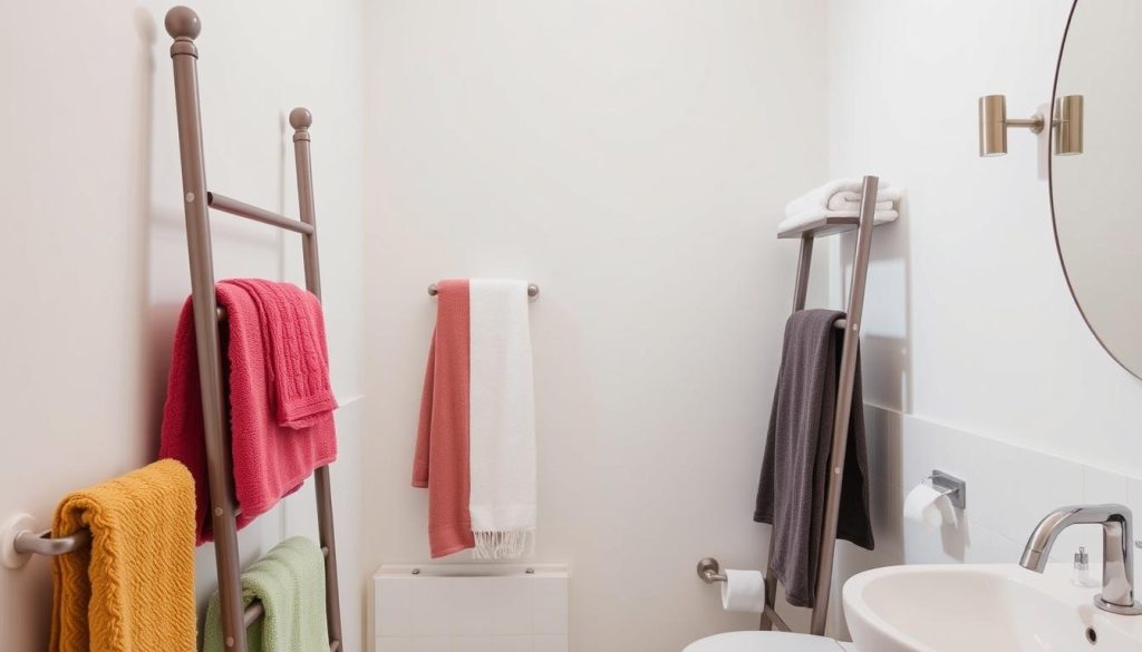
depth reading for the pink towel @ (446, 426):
2.48 m.
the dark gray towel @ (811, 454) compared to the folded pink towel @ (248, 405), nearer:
The folded pink towel.
